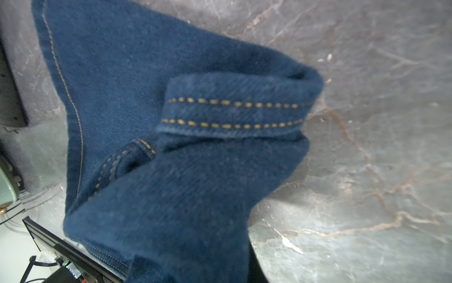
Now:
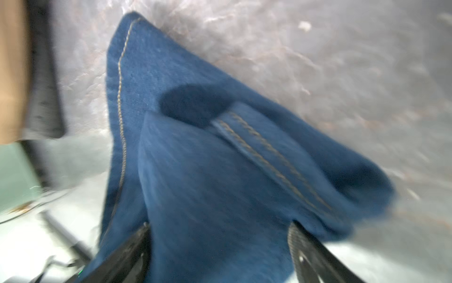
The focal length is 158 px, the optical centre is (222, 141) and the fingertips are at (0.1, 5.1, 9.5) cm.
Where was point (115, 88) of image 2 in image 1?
[51, 57]
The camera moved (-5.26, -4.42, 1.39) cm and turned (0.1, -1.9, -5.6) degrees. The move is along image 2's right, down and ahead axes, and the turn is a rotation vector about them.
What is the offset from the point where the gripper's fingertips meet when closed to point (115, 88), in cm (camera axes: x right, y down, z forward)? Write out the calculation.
Match in image 1: (51, 57)
Lens distortion: small
Without the rotation = (51, 57) rotated by (-0.1, 1.9, 5.6) degrees = (71, 45)
Shift in x = 71 - 115 = -44 px
Pixels from centre = 71 - 222 = -151 px
Depth = (focal length · move right - pixels from centre · move ahead) / shift = (158 · (-5.26) - (-151) · 1.39) / (-44) = (-831.08 - (-209.89)) / (-44) = -621.19 / (-44) = 14.1 cm
Right of the camera ≈ -9.5 cm
Down from the camera ≈ -4.4 cm
Offset = (right, down, depth) - fingertips = (-9.5, -4.4, 14.1) - (0.1, 5.1, 9.5) = (-9.6, -9.5, 4.6) cm
If I closed now, would that point be between the fingertips? no
